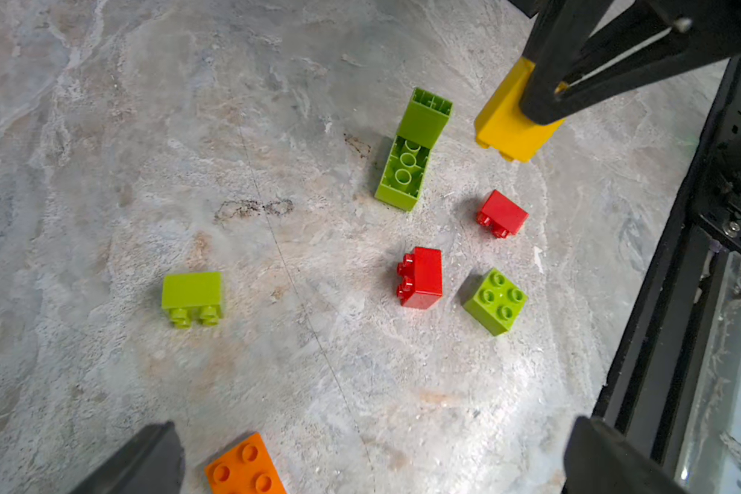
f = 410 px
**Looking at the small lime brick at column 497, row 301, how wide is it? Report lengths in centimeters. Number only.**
3.2

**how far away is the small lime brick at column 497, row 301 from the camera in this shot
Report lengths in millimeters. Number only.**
290

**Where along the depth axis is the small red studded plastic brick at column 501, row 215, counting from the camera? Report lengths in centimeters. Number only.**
31.5

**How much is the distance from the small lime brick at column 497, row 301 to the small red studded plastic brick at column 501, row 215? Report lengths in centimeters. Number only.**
6.3

